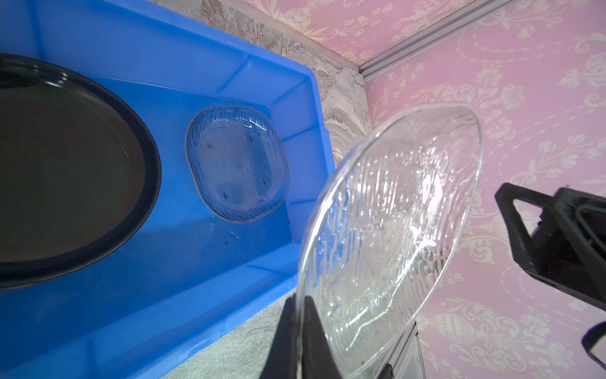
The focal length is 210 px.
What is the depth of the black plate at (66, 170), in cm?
15.5
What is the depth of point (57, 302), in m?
0.17
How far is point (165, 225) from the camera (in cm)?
22.5
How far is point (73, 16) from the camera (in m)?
0.14
